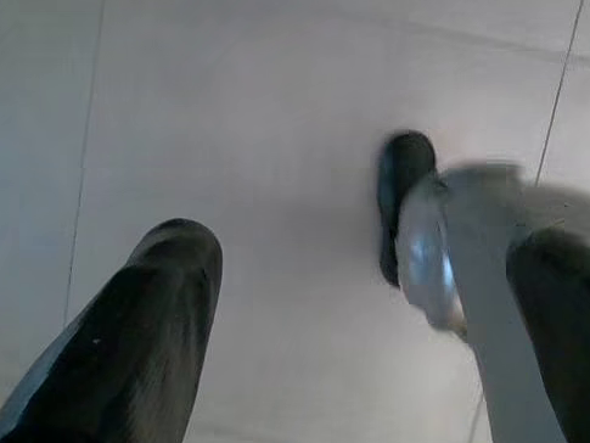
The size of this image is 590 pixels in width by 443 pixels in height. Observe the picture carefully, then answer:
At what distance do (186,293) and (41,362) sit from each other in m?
0.022

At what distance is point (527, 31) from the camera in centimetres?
55.5

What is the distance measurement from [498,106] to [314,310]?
335 millimetres

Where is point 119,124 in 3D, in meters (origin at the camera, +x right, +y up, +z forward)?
(-0.215, 0.119, 0.630)

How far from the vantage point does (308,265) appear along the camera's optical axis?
62.2cm

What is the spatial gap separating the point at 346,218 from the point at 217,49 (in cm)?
25.4

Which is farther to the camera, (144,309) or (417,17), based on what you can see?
(417,17)

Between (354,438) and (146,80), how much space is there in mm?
530

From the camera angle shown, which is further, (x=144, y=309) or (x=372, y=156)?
(x=372, y=156)

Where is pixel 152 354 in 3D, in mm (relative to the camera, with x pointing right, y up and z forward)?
(-18, -17, 65)

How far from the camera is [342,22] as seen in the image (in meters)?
0.577

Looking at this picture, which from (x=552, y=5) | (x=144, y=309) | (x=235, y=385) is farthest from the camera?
(x=235, y=385)

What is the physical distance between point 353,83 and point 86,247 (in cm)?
39.8

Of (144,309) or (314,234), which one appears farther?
(314,234)

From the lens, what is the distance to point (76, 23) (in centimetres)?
61.6

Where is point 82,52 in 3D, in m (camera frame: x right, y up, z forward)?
(-0.256, 0.204, 0.621)

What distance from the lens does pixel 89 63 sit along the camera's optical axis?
2.039ft

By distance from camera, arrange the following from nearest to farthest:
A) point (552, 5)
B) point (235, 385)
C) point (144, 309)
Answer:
point (144, 309) → point (552, 5) → point (235, 385)

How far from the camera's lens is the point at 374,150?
1.946 feet

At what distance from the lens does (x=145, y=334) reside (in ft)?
0.216

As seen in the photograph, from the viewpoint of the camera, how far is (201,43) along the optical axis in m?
0.602

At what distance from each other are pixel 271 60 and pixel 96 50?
0.700 ft

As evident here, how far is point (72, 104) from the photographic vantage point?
633mm
